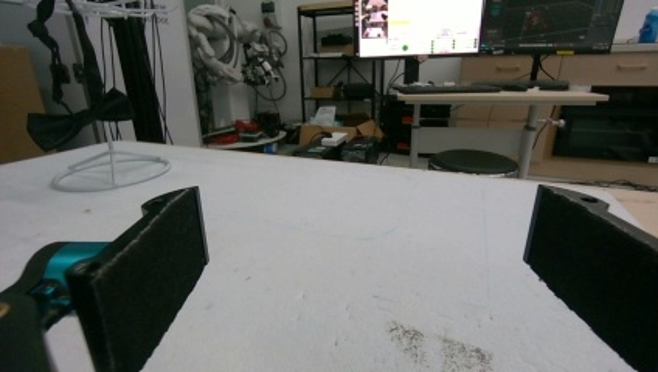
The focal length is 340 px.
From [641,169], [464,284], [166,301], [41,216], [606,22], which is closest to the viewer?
[166,301]

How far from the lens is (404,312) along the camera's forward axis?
0.636ft

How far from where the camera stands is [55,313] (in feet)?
0.188

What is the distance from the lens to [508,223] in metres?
0.294

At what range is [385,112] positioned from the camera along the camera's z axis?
288.6 centimetres

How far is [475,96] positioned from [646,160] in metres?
1.631

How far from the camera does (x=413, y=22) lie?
5.442 feet

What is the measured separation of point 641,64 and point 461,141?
119.0cm

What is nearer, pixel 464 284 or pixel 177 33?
pixel 464 284

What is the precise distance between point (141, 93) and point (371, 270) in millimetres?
1370

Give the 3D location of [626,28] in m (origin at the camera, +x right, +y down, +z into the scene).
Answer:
(1.970, -1.040, 2.224)

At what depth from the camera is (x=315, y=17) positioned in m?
3.337

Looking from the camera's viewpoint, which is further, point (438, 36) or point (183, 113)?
point (183, 113)

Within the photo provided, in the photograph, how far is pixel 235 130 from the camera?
10.361 feet

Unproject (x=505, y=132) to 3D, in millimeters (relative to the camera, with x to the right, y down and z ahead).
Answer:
(995, -299, 1894)

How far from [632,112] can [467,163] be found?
1.686 m

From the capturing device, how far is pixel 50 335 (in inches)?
7.19

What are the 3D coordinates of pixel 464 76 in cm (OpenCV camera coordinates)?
(97.4, -78.0, 240.6)

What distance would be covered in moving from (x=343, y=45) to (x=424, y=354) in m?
3.345

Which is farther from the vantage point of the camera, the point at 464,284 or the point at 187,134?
the point at 187,134

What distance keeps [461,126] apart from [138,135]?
2.097 meters

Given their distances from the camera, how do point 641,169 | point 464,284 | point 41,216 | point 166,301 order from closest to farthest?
point 166,301 < point 464,284 < point 41,216 < point 641,169

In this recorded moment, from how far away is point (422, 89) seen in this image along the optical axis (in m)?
1.523
